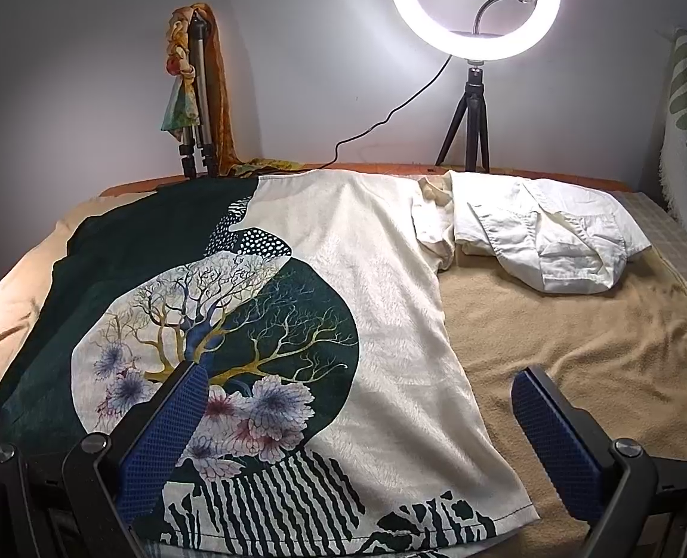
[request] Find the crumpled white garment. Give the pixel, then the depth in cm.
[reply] column 552, row 237, 38.2 centimetres
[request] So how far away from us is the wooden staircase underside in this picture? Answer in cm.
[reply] No wooden staircase underside visible
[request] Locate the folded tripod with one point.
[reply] column 201, row 74
